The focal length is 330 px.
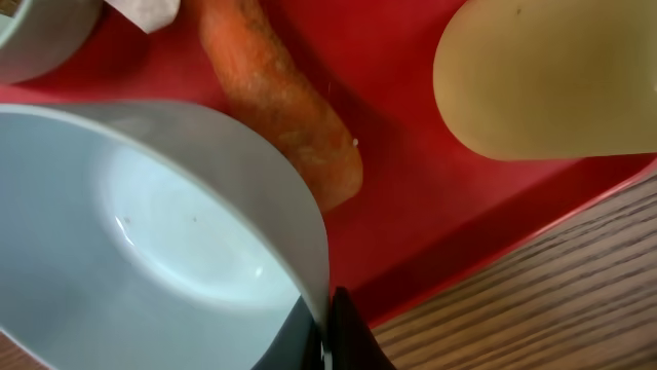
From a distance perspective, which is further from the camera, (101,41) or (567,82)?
(101,41)

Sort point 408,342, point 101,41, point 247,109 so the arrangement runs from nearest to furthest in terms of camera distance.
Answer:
point 247,109 → point 101,41 → point 408,342

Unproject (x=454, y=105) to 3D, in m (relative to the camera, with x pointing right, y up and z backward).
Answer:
(0.050, 0.033, -0.134)

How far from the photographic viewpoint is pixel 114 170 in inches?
4.74

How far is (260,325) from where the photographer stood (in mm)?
136

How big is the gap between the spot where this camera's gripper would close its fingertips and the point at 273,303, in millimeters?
48

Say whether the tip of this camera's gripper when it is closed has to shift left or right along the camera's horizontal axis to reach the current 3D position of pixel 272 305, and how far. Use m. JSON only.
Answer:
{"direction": "left", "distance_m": 0.022}

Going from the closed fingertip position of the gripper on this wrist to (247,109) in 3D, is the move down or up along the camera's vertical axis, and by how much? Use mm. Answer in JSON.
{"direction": "up", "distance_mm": 61}

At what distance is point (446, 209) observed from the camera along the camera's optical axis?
157mm

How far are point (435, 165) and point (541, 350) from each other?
118mm

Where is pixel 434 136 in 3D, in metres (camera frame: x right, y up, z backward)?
(0.048, 0.023, -0.150)

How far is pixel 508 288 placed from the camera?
0.168 meters

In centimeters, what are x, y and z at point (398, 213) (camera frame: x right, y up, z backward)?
(3.3, -1.3, -15.6)

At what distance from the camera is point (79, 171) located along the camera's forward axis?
0.376 ft

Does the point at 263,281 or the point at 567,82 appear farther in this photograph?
the point at 263,281

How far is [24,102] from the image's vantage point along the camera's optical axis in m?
0.143

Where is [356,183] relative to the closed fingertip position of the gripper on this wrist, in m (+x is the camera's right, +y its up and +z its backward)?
(0.011, 0.035, -0.024)

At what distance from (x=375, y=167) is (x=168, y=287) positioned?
0.102m

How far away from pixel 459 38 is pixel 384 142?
0.050 m

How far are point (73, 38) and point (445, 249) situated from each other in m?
0.178

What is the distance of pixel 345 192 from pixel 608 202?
0.140m

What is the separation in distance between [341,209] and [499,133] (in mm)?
72

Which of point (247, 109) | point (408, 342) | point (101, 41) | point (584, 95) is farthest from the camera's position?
point (408, 342)

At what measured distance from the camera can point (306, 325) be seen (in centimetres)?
7.0

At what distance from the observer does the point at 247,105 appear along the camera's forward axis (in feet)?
0.383

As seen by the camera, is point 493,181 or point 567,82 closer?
point 567,82

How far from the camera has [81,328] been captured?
122 mm
